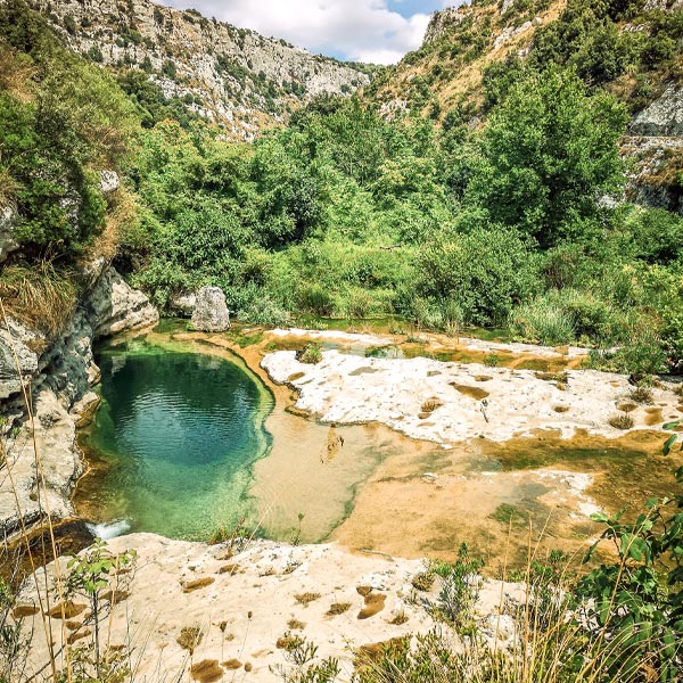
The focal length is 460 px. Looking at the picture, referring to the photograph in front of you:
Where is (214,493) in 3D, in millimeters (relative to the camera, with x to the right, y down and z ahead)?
(-2296, 2749, 8234)

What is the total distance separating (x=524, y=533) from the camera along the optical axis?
6492 millimetres

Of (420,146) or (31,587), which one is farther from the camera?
(420,146)

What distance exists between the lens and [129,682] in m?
3.66

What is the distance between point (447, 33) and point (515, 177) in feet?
211

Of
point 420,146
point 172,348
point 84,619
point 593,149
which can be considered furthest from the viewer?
point 420,146

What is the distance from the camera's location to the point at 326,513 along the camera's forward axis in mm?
7449

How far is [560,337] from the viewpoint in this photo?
15031 millimetres

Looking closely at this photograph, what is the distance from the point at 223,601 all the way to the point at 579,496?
5569 mm

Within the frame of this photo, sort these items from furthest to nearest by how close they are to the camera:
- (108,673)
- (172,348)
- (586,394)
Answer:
(172,348) > (586,394) > (108,673)

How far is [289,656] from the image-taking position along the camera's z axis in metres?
4.08

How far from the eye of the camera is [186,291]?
2131 cm

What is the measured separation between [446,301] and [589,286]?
525 centimetres

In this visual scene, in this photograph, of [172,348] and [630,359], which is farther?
[172,348]

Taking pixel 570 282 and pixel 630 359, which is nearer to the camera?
pixel 630 359

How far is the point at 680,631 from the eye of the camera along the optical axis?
1.99 metres

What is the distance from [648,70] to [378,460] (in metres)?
41.2

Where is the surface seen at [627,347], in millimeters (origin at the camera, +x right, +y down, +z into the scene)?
(7659, 168, 12180)

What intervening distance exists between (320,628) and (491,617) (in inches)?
66.4

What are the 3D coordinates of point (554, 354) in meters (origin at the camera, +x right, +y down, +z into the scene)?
(6.29, 0.39, 13.41)

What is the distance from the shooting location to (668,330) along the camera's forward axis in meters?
11.3

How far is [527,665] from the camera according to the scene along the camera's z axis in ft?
8.07

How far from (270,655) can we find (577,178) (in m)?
23.3
